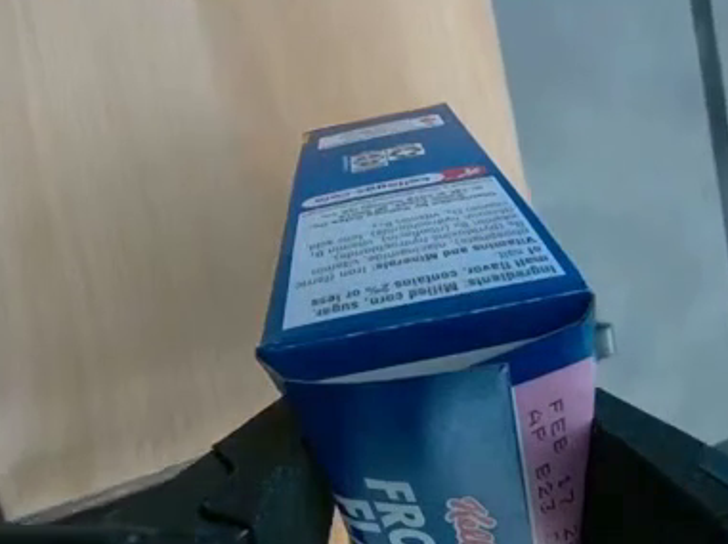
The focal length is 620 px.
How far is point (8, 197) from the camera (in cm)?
17.4
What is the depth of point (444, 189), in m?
0.111
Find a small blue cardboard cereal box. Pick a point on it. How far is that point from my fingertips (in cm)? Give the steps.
Where the fingertips would meet: pixel (449, 394), depth ≈ 10.9 cm
Small blue cardboard cereal box: pixel (427, 348), depth ≈ 7.6 cm
Forward = object depth − fingertip depth = 7.6 − 10.9 = -3.3 cm
Right of the fingertips ≈ -0.6 cm
Down from the fingertips ≈ -1.1 cm
Distance = √(forward² + right² + down²) = √((-3.3)² + (-0.6)² + (-1.1)²) = 3.5 cm
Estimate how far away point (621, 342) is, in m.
1.548
